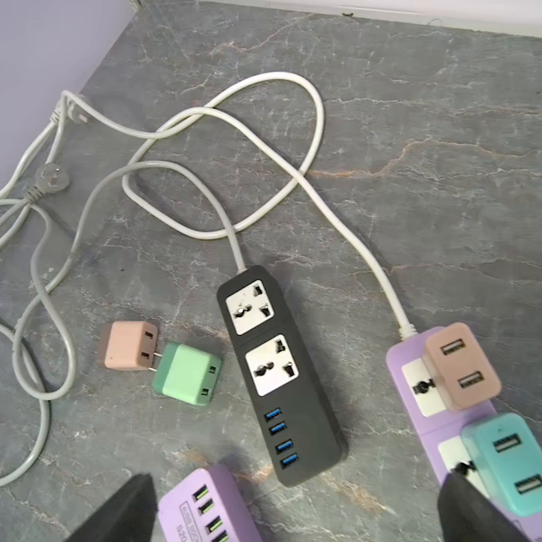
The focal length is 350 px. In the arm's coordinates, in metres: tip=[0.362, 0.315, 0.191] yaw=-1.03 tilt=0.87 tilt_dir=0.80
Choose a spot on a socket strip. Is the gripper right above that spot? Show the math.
Socket strip: at (206, 521)
Spot straight below the gripper: (360, 460)
Gap right in the image ≈ -0.107 m
Gap up in the image ≈ -0.036 m
Image right, in the arm's axes = (cos(yaw), sin(yaw)) = (cos(-1.03), sin(-1.03)) = (0.515, -0.857)
Image up, in the arm's axes = (-sin(yaw), cos(yaw)) = (0.857, 0.515)
Move = gap right × image right + gap up × image up = -0.107 × (0.515, -0.857) + (-0.036) × (0.857, 0.515) = (-0.086, 0.073) m
Target = tip + move = (0.362, 0.315) + (-0.086, 0.073) = (0.276, 0.388) m
Length of the move = √((-0.086)² + 0.073²) = 0.113 m
Lined up (within 0.02 m)? 0.113 ≥ 0.02, so no
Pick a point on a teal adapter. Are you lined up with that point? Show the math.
Teal adapter: at (511, 463)
Spot straight below the gripper: (360, 460)
Gap right in the image ≈ 0.080 m
Gap up in the image ≈ 0.003 m
Image right, in the arm's axes = (cos(yaw), sin(yaw)) = (cos(-1.03), sin(-1.03)) = (0.515, -0.857)
Image up, in the arm's axes = (-sin(yaw), cos(yaw)) = (0.857, 0.515)
Move = gap right × image right + gap up × image up = 0.080 × (0.515, -0.857) + 0.003 × (0.857, 0.515) = (0.044, -0.067) m
Target = tip + move = (0.362, 0.315) + (0.044, -0.067) = (0.406, 0.248) m
Length of the move = √(0.044² + (-0.067)²) = 0.080 m
Lined up (within 0.02 m)? 0.080 ≥ 0.02, so no
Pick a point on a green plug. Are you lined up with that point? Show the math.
Green plug: at (185, 379)
Spot straight below the gripper: (360, 460)
Gap right in the image ≈ -0.137 m
Gap up in the image ≈ 0.058 m
Image right, in the arm's axes = (cos(yaw), sin(yaw)) = (cos(-1.03), sin(-1.03)) = (0.515, -0.857)
Image up, in the arm's axes = (-sin(yaw), cos(yaw)) = (0.857, 0.515)
Move = gap right × image right + gap up × image up = -0.137 × (0.515, -0.857) + 0.058 × (0.857, 0.515) = (-0.021, 0.147) m
Target = tip + move = (0.362, 0.315) + (-0.021, 0.147) = (0.341, 0.462) m
Length of the move = √((-0.021)² + 0.147²) = 0.148 m
Lined up (within 0.02 m)? 0.148 ≥ 0.02, so no
